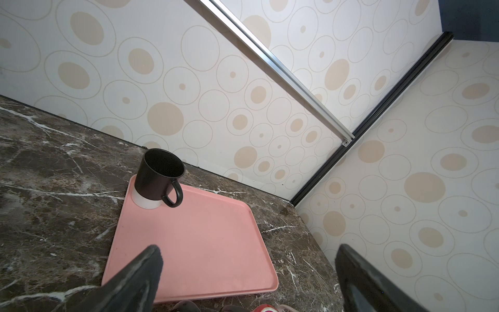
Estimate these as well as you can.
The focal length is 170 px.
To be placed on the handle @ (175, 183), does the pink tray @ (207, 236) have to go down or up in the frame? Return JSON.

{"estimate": "up"}

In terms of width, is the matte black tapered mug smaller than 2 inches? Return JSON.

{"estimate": false}

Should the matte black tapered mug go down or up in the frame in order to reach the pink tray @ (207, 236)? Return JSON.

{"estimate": "down"}

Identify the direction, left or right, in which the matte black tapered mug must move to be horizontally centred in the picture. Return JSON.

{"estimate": "right"}

